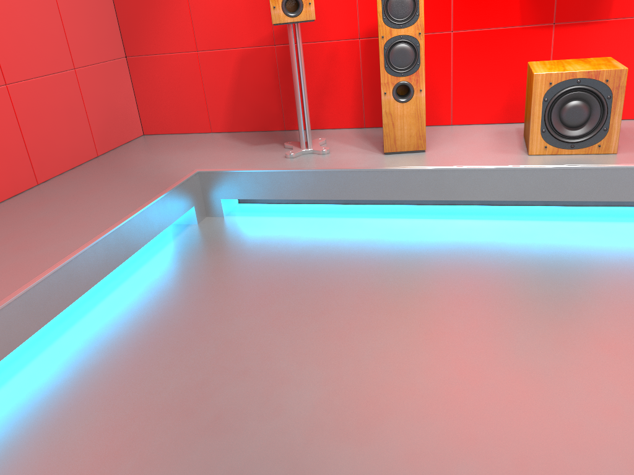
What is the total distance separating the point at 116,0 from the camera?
10.9 feet

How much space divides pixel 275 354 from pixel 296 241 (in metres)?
0.84

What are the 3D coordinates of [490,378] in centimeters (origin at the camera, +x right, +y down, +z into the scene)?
(48, 39, 151)

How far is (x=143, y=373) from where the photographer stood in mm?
1679

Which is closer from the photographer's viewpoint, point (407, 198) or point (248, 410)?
point (248, 410)

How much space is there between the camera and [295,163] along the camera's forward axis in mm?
2711

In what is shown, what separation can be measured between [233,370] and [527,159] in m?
1.59

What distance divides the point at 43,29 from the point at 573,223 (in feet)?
8.96

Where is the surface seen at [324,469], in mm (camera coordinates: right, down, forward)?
(18, 540, 1276)

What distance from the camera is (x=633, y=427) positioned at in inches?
51.2

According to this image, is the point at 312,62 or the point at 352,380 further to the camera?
the point at 312,62

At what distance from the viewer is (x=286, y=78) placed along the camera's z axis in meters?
3.25

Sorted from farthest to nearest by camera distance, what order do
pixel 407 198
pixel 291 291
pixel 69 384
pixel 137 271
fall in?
pixel 407 198 > pixel 137 271 > pixel 291 291 > pixel 69 384

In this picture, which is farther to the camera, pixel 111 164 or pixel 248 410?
pixel 111 164

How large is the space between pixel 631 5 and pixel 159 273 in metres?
2.54

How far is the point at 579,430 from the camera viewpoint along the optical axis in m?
1.31

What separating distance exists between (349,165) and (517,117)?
107 centimetres

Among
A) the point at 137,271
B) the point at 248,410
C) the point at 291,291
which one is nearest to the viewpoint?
the point at 248,410

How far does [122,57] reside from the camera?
3.43 m

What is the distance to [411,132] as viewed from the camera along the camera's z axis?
8.65ft

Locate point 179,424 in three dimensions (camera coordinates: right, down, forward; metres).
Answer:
(-0.37, 0.50, 1.46)

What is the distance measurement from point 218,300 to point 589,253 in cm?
142

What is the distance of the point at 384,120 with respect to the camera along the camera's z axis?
2624 mm
